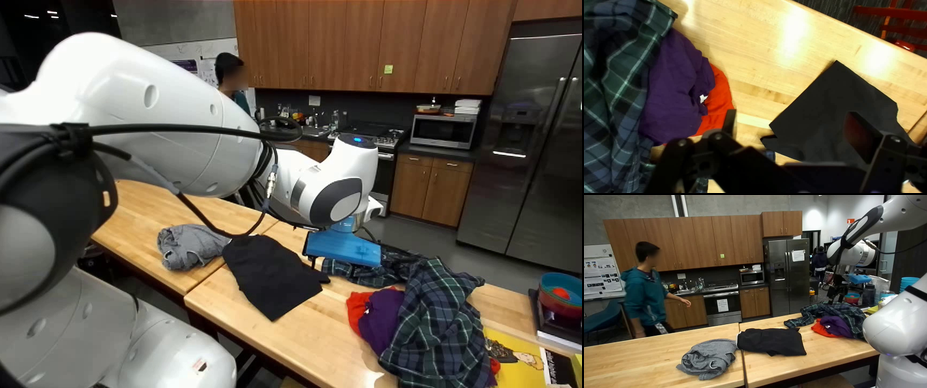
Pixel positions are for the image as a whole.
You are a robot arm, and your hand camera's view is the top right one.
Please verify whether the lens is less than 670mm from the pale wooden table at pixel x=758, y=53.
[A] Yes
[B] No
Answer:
[A] Yes
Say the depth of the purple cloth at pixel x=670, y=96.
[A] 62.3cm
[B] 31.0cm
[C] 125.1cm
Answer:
[B] 31.0cm
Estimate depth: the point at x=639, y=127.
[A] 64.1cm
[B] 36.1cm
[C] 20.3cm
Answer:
[B] 36.1cm
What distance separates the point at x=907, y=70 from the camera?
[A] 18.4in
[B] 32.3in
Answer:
[A] 18.4in
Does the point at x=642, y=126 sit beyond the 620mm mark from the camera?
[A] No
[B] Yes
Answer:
[A] No
